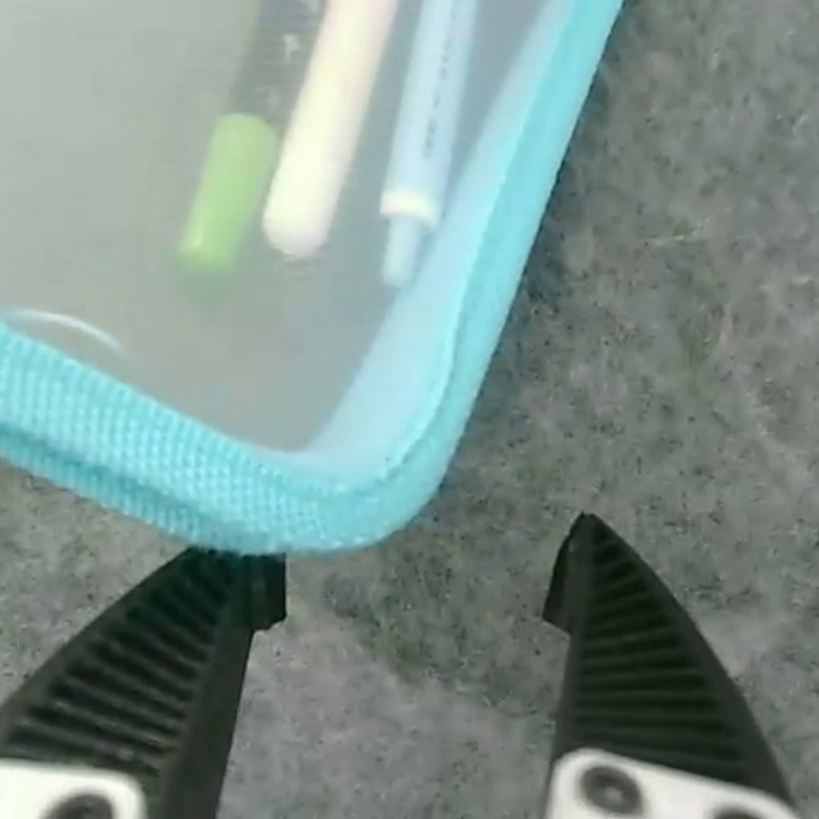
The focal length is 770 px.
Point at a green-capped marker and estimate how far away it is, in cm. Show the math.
Position in the image: (227, 190)
Edge pixels: (217, 123), (281, 143)
Size in pixels = √((281 - 217)² + (143 - 123)²) = 67 px
True size ≈ 1.4 cm
Distance from the camera = focal length × true size / size in pixels = 770 × 1.4 / 67 = 16.1 cm
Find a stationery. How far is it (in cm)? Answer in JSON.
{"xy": [323, 120], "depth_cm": 16.8}
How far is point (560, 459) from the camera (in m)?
0.185
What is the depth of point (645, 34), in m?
0.204
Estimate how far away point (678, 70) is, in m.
0.205
